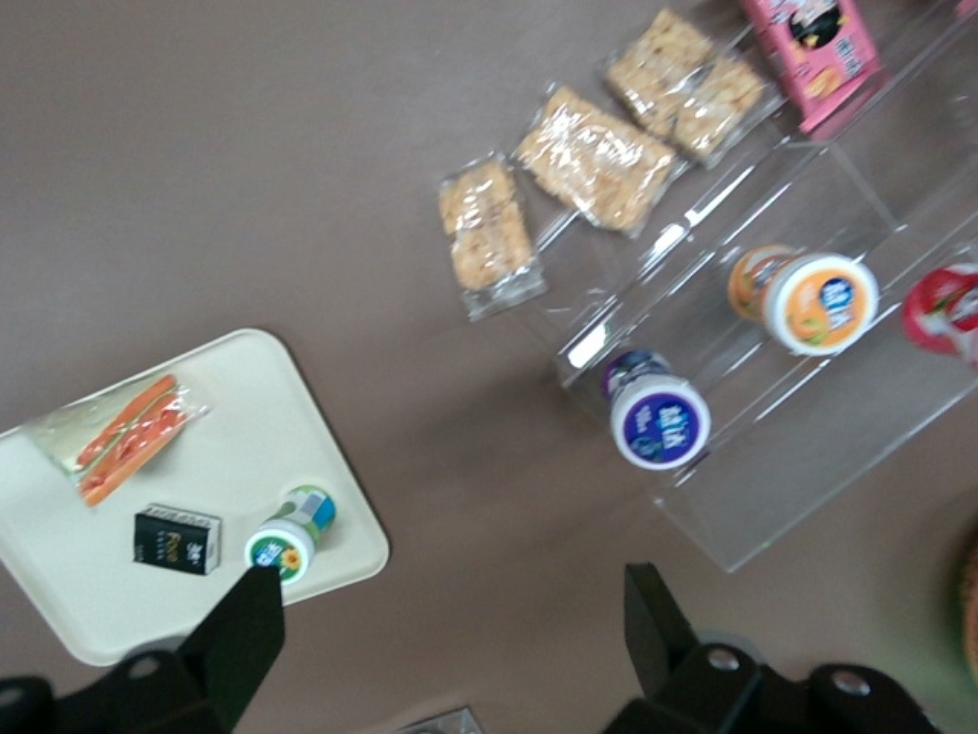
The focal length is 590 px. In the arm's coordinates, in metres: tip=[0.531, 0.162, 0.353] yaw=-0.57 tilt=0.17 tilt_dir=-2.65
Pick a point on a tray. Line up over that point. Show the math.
Tray: pixel (314, 444)
Going straight down, the gripper lands at: (520, 313)
Offset right in the picture ≈ -0.194 m
Offset up in the picture ≈ -0.121 m
Picture right, in the arm's axes = (cos(yaw), sin(yaw)) = (cos(-0.57), sin(-0.57)) = (0.842, -0.540)
Picture up, in the arm's axes = (-sin(yaw), cos(yaw)) = (0.540, 0.842)
Move = offset right · picture right + offset up · picture up = -0.194 · (0.842, -0.540) + (-0.121) · (0.540, 0.842) = (-0.229, 0.003) m
Goal = tip + move = (0.531, 0.162) + (-0.229, 0.003) = (0.302, 0.165) m
Length of the move = √((-0.229)² + 0.003²) = 0.229 m
Lined up already (within 0.02 m)? 0.229 ≥ 0.02, so no
